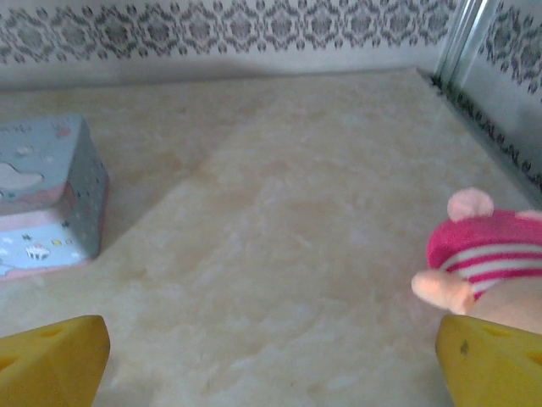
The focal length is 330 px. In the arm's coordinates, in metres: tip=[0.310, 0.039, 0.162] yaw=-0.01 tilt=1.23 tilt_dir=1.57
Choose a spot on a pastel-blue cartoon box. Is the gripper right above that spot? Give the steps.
Pastel-blue cartoon box: pixel (53, 173)
Going straight down, the gripper lands: below the image
Error right in the image ≈ -0.174 m
Error up in the image ≈ 0.161 m
Image right, in the arm's axes = (cos(yaw), sin(yaw)) = (cos(-0.01), sin(-0.01)) = (1.000, -0.010)
Image up, in the arm's axes = (-sin(yaw), cos(yaw)) = (0.010, 1.000)
Move = error right × image right + error up × image up = -0.174 × (1.000, -0.010) + 0.161 × (0.010, 1.000) = (-0.172, 0.163) m
Goal = tip + move = (0.310, 0.039) + (-0.172, 0.163) = (0.138, 0.202) m
Distance to move = √((-0.172)² + 0.163²) = 0.237 m
Lined up (within 0.02 m)? 0.237 ≥ 0.02, so no
